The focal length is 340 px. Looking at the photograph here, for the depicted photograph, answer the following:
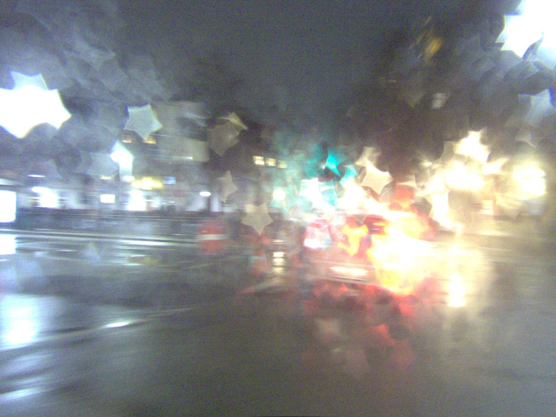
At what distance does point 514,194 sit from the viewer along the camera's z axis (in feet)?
72.6

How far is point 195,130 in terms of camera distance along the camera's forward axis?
6529 mm

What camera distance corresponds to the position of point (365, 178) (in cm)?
3078

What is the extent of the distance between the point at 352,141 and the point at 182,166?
20955 millimetres

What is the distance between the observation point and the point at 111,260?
952 cm

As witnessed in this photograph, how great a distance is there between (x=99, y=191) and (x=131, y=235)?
48.0ft

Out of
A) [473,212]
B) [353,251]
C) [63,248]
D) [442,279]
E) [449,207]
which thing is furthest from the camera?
[449,207]

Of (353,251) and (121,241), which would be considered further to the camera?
(121,241)

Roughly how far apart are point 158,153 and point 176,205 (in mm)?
1008

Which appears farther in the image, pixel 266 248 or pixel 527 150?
pixel 527 150

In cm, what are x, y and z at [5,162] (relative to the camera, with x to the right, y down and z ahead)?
(-3794, -621, 4940)

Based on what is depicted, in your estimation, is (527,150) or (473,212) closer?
(527,150)

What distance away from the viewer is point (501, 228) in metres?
21.5

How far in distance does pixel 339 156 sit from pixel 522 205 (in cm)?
1472

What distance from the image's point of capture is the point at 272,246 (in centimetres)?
1314

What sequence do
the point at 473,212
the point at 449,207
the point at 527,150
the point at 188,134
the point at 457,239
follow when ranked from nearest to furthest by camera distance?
1. the point at 188,134
2. the point at 457,239
3. the point at 527,150
4. the point at 473,212
5. the point at 449,207

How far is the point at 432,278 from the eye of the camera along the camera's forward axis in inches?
288

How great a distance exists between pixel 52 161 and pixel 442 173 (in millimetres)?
52589

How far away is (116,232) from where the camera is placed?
18513 millimetres

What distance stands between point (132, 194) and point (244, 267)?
50.6m

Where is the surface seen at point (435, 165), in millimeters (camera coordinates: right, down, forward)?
(13421, -3462, 28592)

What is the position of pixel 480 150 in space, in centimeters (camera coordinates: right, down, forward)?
(1427, -391, 2357)

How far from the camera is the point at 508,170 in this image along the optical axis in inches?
870
